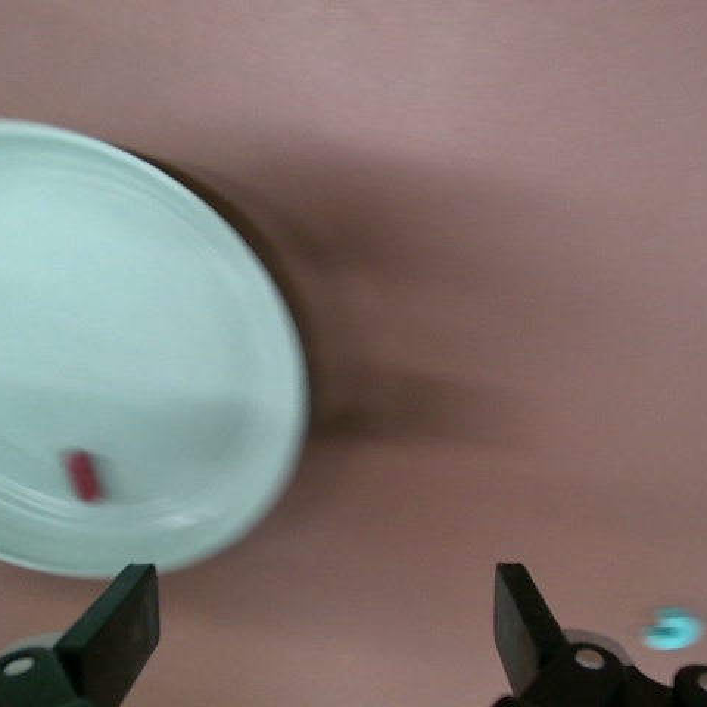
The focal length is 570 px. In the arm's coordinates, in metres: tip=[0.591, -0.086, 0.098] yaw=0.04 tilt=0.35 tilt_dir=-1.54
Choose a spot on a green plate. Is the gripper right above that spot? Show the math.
Green plate: pixel (80, 308)
Going straight down, the gripper lands at: (340, 399)
Error right in the image ≈ -0.107 m
Error up in the image ≈ 0.048 m
Image right, in the arm's axes = (cos(yaw), sin(yaw)) = (cos(0.04), sin(0.04)) = (0.999, 0.040)
Image up, in the arm's axes = (-sin(yaw), cos(yaw)) = (-0.040, 0.999)
Move = error right × image right + error up × image up = -0.107 × (0.999, 0.040) + 0.048 × (-0.040, 0.999) = (-0.109, 0.044) m
Goal = tip + move = (0.591, -0.086) + (-0.109, 0.044) = (0.482, -0.042) m
Length of the move = √((-0.109)² + 0.044²) = 0.118 m
Lined up (within 0.02 m)? 0.118 ≥ 0.02, so no
